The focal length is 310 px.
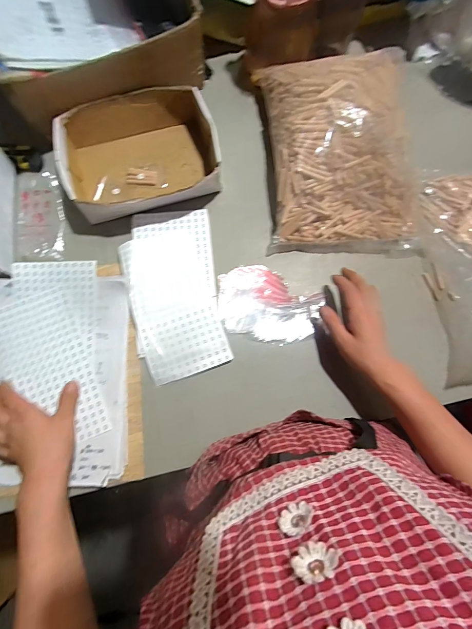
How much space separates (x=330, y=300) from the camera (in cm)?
51.6

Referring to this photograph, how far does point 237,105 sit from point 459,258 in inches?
19.12

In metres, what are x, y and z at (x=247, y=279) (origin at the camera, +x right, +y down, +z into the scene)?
(0.018, -0.057, 0.506)

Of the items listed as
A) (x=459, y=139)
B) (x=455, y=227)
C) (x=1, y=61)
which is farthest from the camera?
(x=459, y=139)

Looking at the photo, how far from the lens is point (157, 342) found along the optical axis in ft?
1.559

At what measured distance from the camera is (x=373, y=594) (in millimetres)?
169

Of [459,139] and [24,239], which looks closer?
[24,239]

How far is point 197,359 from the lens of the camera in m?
0.474

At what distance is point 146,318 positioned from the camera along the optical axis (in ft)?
1.571

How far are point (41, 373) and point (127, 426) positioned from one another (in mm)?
149

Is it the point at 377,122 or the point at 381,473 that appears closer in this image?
the point at 381,473

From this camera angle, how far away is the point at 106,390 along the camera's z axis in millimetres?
461

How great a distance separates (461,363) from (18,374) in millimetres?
681

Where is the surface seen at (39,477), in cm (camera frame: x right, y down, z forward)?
(-21.8, 18.1, 34.7)

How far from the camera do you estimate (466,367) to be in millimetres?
499

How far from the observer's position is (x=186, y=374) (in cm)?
46.8

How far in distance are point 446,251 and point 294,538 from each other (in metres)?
0.498

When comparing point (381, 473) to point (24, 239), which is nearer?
point (381, 473)

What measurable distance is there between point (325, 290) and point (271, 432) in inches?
9.93

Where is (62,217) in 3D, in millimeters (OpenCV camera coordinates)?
(-289, -161, 518)

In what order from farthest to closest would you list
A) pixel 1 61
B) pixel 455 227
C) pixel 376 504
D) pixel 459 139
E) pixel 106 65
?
pixel 459 139, pixel 455 227, pixel 106 65, pixel 1 61, pixel 376 504

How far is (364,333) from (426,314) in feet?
0.557

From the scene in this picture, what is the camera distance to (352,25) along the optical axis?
0.566 meters
